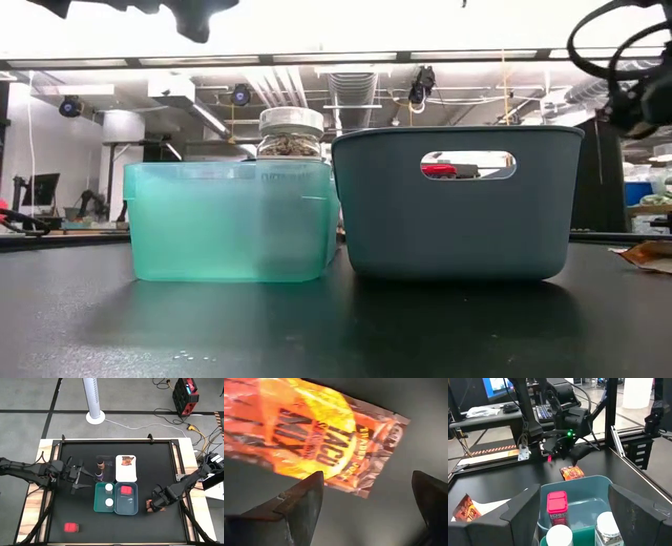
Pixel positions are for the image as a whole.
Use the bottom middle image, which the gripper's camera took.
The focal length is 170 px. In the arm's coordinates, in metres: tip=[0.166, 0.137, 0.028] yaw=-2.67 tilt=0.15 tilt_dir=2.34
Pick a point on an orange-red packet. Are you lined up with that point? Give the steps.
Orange-red packet: pixel (294, 436)
Spot straight below the gripper: (367, 450)
Offset right in the image ~ -0.058 m
Offset up in the image ~ 0.015 m
Image right, in the arm's axes = (cos(yaw), sin(yaw)) = (cos(-2.67), sin(-2.67)) = (-0.891, -0.454)
Image up, in the arm's axes = (-sin(yaw), cos(yaw)) = (0.454, -0.891)
Move = offset right * image right + offset up * image up = -0.058 * (-0.891, -0.454) + 0.015 * (0.454, -0.891) = (0.058, 0.013) m
Target = tip + move = (0.166, 0.137) + (0.058, 0.013) = (0.224, 0.150) m
Distance to move = sqrt(0.058**2 + 0.013**2) = 0.059 m
Lined up (within 0.02 m)? 0.059 >= 0.02, so no
